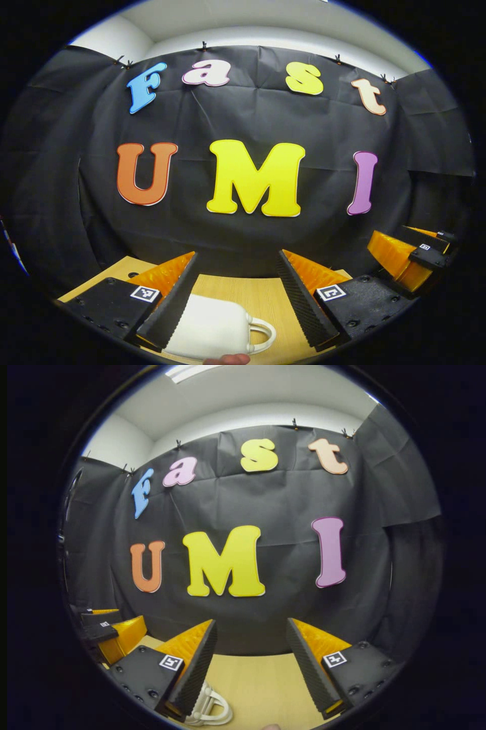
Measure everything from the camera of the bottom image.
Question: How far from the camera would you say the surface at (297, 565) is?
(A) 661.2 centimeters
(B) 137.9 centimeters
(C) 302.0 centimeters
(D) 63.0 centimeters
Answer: (D) 63.0 centimeters

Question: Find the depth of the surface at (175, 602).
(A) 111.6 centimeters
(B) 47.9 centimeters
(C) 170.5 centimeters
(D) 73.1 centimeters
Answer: (D) 73.1 centimeters

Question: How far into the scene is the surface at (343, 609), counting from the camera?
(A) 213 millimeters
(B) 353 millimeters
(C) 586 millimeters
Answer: (C) 586 millimeters

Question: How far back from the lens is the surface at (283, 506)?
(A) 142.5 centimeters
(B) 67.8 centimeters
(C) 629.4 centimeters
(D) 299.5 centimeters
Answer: (B) 67.8 centimeters

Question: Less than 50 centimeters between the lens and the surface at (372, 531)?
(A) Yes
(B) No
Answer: (B) No

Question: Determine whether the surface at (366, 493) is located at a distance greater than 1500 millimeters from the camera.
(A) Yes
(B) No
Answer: (B) No

